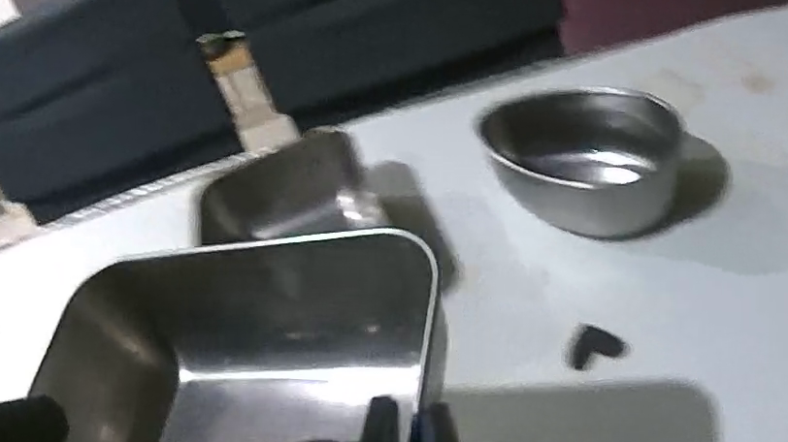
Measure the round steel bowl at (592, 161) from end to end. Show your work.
True size ≈ 9.6 cm
Edge pixels: (492, 163), (677, 163)
Size in the image = 677 - 492 = 185 px
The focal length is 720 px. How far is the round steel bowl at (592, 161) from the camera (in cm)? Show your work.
Distance = focal length × true size / size in the image = 720 × 9.6 / 185 = 37.4 cm
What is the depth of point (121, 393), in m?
0.221
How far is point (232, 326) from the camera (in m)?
0.224
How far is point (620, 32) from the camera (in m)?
1.708
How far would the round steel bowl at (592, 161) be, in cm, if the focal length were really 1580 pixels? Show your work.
Distance = focal length × true size / size in the image = 1580 × 9.6 / 185 = 82.0 cm
